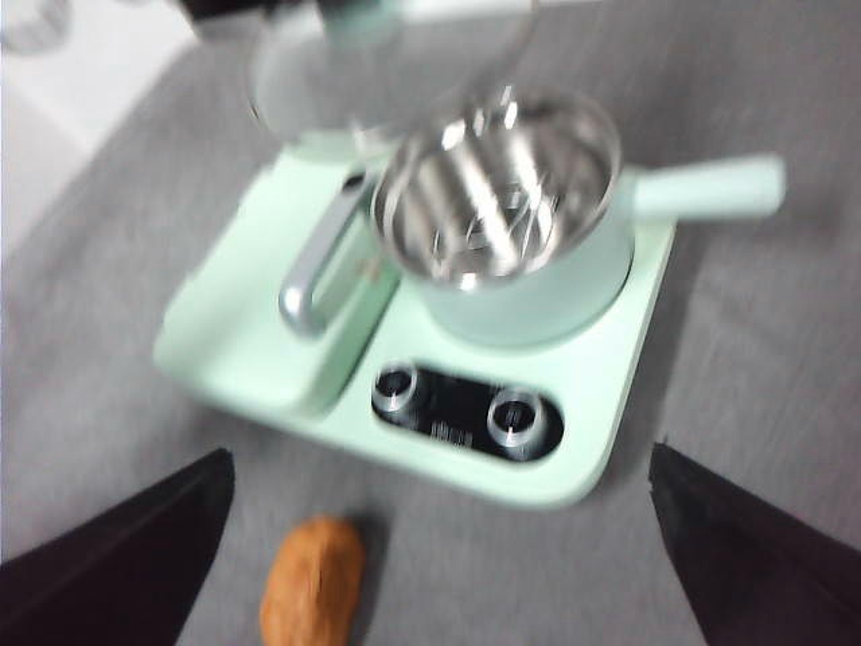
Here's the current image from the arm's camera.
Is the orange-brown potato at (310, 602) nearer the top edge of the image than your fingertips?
no
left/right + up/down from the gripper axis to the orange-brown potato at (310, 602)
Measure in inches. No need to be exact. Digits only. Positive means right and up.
(-3, -9)
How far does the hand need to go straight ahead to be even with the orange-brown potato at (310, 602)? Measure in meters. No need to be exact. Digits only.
0.17
